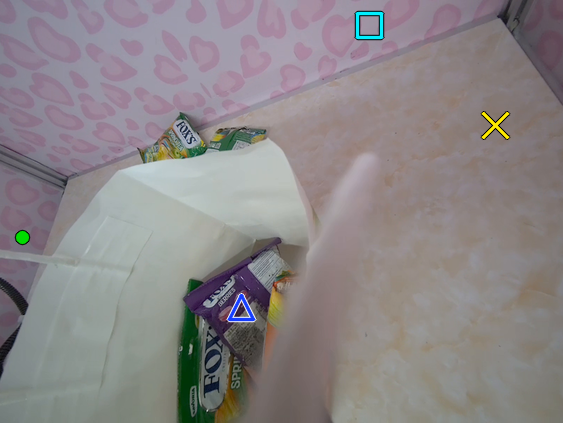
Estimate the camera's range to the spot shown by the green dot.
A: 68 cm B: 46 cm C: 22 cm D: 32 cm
A
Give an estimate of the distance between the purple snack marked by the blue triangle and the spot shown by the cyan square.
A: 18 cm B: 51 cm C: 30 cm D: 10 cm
B
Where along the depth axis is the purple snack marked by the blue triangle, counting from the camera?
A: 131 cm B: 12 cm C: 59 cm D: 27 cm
D
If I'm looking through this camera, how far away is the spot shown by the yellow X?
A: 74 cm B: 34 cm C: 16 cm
B
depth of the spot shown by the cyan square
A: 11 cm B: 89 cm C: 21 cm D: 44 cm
D
